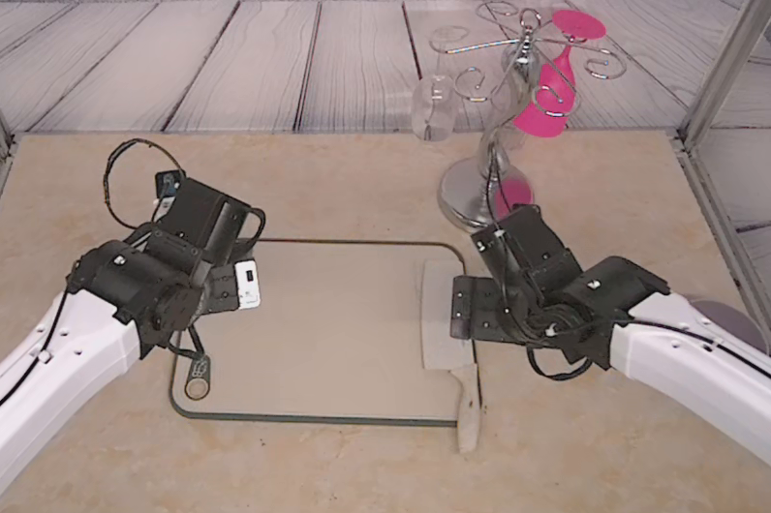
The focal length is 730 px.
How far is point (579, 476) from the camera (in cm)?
86.8
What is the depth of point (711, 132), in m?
1.234
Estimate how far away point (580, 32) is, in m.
0.985
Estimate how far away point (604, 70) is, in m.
0.916
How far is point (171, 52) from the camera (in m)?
1.149
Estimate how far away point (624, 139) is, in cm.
124.6
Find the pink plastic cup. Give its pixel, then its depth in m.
(557, 87), 1.026 m
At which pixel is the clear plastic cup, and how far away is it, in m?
(432, 105), 1.087 m
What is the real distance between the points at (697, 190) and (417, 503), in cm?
70.8
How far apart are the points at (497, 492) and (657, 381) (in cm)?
38.1
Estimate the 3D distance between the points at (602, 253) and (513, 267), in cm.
49.8
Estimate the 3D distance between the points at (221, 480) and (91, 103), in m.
0.664
